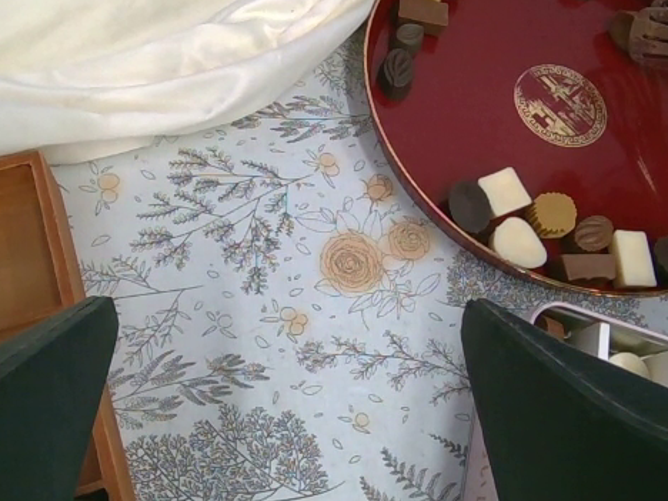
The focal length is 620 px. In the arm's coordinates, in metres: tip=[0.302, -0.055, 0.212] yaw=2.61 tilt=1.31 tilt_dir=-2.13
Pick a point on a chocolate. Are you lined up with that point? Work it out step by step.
Chocolate: pixel (505, 191)
Spot straight below the gripper: (251, 421)
Error right in the image ≈ 0.153 m
Error up in the image ≈ 0.139 m
Image right, in the arm's axes = (cos(yaw), sin(yaw)) = (cos(2.61), sin(2.61)) = (-0.862, 0.507)
Image up, in the arm's axes = (-sin(yaw), cos(yaw)) = (-0.507, -0.862)
Move = error right * image right + error up * image up = 0.153 * (-0.862, 0.507) + 0.139 * (-0.507, -0.862) = (-0.202, -0.042) m
Target = tip + move = (0.302, -0.055) + (-0.202, -0.042) = (0.100, -0.097) m
Length of the move = sqrt((-0.202)^2 + (-0.042)^2) = 0.206 m
Lined up (within 0.02 m)? 0.206 >= 0.02, so no
